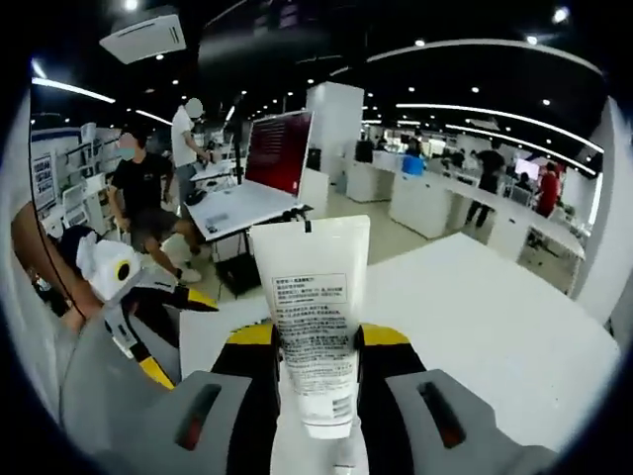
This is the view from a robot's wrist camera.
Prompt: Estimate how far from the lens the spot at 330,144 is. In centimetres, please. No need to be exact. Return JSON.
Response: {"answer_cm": 425}

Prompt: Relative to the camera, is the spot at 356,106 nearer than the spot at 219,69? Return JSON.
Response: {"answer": false}

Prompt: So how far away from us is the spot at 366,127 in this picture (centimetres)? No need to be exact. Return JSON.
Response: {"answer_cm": 485}

